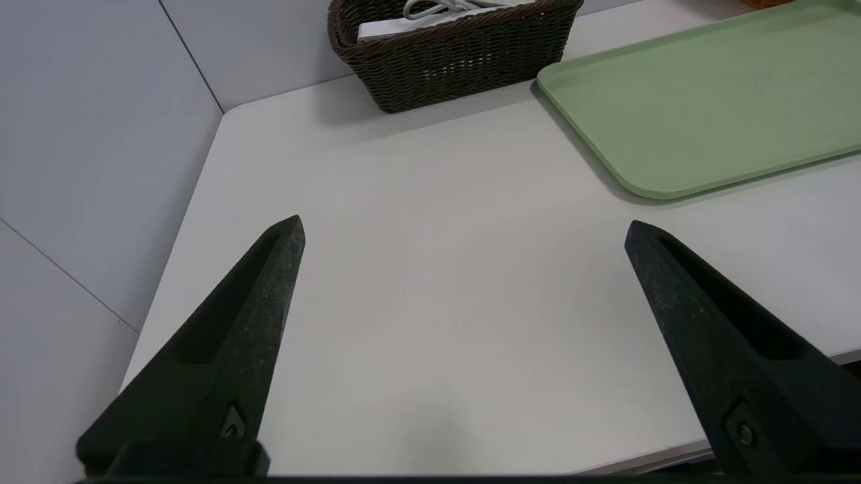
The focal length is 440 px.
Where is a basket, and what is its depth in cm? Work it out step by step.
Pixel: (473, 54)
Edge pixels: (339, 56), (560, 56)
Apparent size = 560 − 339 = 221 px
Real size ≈ 26.0 cm
Distance from the camera = focal length × real size / apparent size = 440 × 26.0 / 221 = 51.8 cm
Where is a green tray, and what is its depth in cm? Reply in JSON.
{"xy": [716, 105], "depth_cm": 42.1}
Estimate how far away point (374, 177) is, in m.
0.449
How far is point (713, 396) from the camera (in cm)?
8.5
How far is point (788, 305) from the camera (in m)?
0.266
